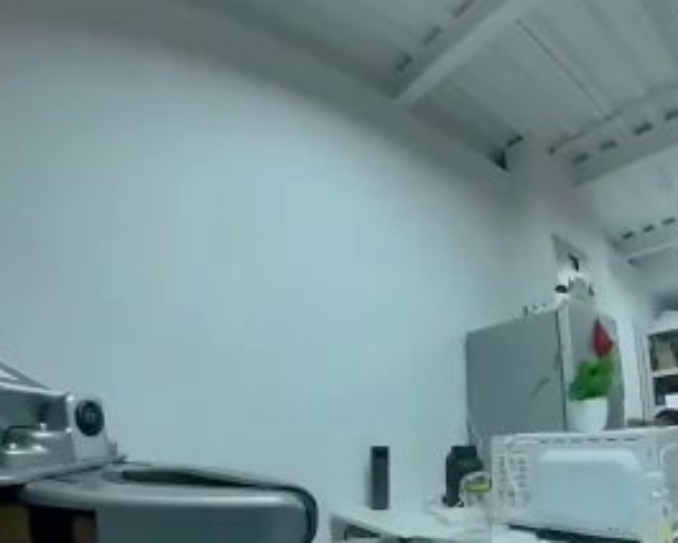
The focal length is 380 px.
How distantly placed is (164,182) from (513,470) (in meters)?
1.359

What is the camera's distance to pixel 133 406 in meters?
0.989

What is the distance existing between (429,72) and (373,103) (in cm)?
30.7

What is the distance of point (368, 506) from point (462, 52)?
1.949 m

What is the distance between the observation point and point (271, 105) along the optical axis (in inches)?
61.23

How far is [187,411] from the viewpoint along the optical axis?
105.1 cm

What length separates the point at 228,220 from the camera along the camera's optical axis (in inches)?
51.66

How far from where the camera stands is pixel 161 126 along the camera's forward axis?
1.302m

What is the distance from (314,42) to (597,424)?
6.508 ft

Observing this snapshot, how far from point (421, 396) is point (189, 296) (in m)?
0.947

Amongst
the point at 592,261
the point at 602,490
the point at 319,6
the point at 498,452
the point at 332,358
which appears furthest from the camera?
the point at 592,261

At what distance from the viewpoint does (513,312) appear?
1.929 metres

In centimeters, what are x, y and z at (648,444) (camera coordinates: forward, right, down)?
(57.0, 62.6, 33.8)

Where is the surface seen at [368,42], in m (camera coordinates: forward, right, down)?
(1.813, 0.114, -1.139)

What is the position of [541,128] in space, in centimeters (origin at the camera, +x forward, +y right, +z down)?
(219.9, 124.1, -94.9)

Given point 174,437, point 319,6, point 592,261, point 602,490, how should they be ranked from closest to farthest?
point 602,490 < point 174,437 < point 319,6 < point 592,261

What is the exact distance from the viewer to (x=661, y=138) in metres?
1.883

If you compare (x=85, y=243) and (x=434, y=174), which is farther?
(x=434, y=174)

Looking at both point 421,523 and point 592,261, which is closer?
point 421,523

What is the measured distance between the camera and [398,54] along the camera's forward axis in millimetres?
1867

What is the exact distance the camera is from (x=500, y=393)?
142.3 centimetres

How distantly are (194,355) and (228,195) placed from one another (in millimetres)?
557

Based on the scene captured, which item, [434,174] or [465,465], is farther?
[434,174]
